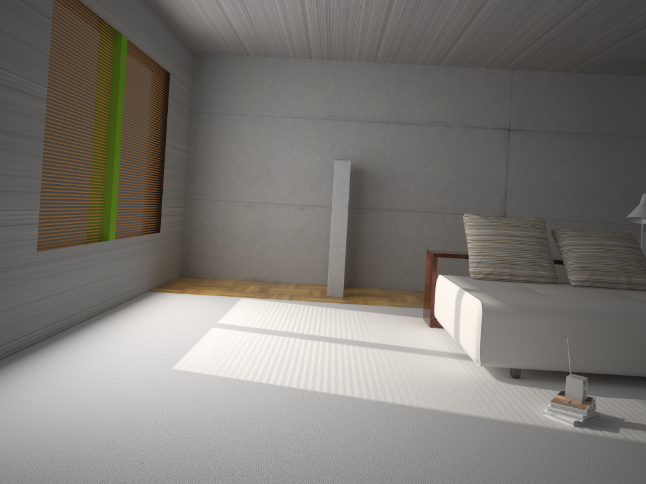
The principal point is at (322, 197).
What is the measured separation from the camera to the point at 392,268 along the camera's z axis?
7740 millimetres

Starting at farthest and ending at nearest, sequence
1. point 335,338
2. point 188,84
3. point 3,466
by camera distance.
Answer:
point 188,84
point 335,338
point 3,466

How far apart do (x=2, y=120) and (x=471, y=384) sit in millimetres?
3401

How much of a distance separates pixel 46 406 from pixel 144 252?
3.43 meters

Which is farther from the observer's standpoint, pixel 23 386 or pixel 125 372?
pixel 125 372

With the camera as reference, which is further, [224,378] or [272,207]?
[272,207]

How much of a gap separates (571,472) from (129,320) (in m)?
3.72

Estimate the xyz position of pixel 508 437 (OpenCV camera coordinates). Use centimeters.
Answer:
(93, 121, 281)

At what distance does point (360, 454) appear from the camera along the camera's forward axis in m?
2.52

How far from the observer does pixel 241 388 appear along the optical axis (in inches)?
130

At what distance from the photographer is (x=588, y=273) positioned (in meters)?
4.92

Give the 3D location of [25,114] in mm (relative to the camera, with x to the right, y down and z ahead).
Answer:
(-1967, -550, 3687)

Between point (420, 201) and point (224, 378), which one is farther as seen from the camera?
point (420, 201)

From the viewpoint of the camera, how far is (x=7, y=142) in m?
3.51

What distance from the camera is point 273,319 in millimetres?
5303

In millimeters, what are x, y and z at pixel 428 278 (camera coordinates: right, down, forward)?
(1049, 810, 5539)

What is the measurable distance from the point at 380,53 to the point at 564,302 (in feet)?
14.3

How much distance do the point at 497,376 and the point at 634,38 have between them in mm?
4361

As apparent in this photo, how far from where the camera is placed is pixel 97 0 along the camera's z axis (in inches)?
183

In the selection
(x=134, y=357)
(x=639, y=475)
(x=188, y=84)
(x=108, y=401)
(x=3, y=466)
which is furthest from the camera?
(x=188, y=84)

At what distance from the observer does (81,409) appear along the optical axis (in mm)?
2846

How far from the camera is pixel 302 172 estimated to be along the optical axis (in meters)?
7.78

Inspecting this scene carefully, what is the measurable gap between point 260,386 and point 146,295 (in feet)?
10.6
